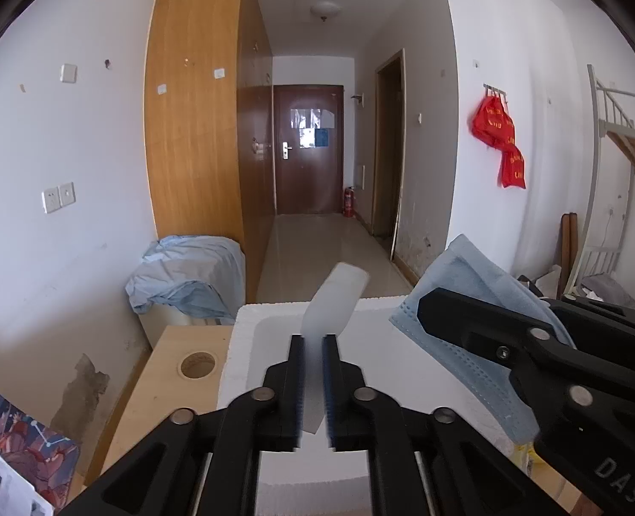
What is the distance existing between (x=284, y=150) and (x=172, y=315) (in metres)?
3.169

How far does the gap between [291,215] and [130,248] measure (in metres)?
2.978

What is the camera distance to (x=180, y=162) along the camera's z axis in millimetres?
1315

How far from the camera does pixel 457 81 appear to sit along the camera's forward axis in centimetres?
115.1

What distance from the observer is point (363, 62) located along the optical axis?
9.079ft

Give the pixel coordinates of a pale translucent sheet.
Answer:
(334,300)

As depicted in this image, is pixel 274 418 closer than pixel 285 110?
Yes

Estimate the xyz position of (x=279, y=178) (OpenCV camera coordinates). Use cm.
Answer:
(-57.3, -121.0, 382.1)

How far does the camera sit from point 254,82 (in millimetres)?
1724

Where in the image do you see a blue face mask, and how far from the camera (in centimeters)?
[468, 277], 8.6 centimeters

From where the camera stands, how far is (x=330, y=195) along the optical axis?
401.8cm

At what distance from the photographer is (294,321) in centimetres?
22.4

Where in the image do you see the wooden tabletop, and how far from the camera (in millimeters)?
[157,387], 305 millimeters

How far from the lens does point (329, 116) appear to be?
350.9cm

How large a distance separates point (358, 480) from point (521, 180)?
193.5cm

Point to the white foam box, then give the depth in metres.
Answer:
(242,341), 0.190 metres

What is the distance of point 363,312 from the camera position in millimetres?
231

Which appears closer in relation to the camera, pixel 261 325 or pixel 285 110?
pixel 261 325

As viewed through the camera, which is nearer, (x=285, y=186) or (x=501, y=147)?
(x=501, y=147)

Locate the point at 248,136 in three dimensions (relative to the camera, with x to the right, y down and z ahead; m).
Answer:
(-0.477, -0.861, 1.673)

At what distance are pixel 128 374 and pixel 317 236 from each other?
2.485 metres
